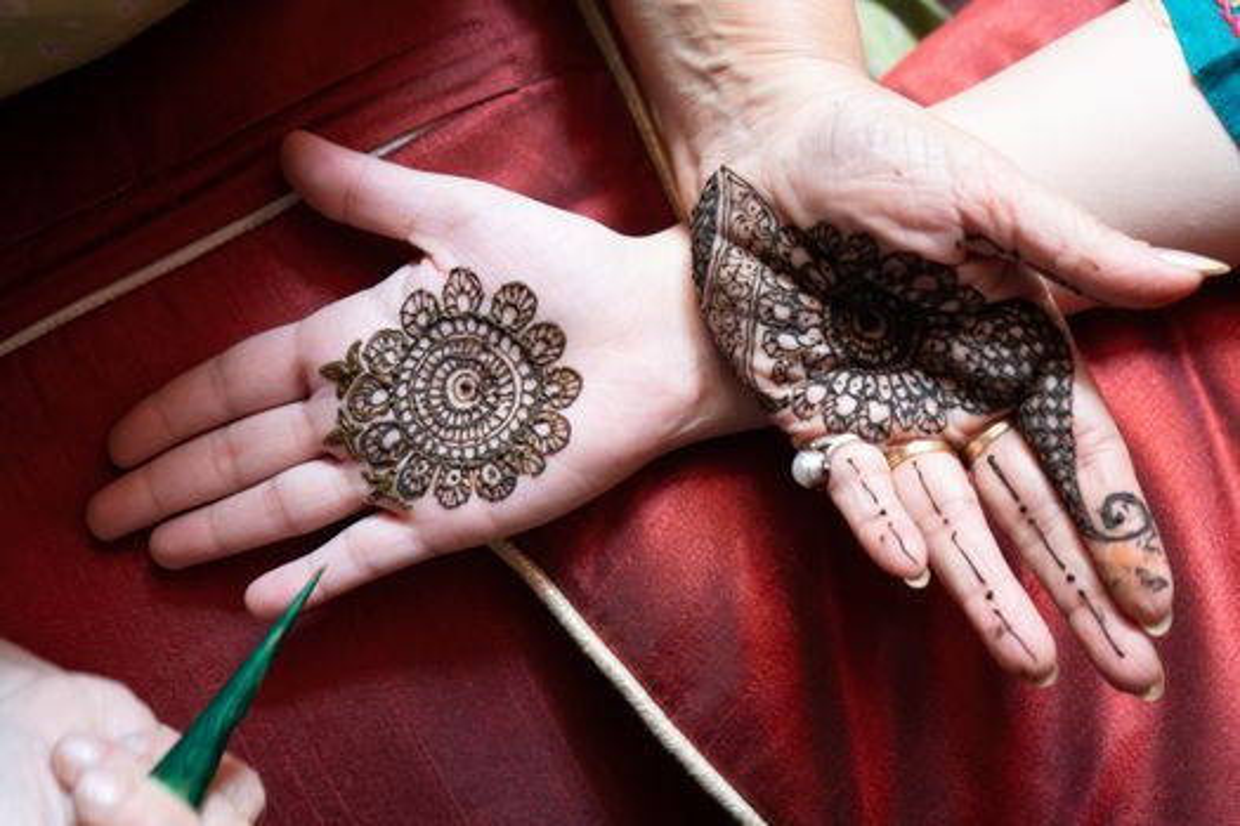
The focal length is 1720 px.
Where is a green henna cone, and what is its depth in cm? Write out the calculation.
Location: (223, 713)
Endpoints: (173, 791), (320, 569)
Size in the image = sqrt((320 - 173)**2 + (791 - 569)**2) = 266 px
Actual size ~ 7.2 cm
Distance from the camera = focal length * actual size / size in the image = 1720 * 7.2 / 266 = 46.6 cm
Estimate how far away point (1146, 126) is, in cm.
56.3
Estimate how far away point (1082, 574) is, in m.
0.51
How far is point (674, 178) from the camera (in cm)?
61.0
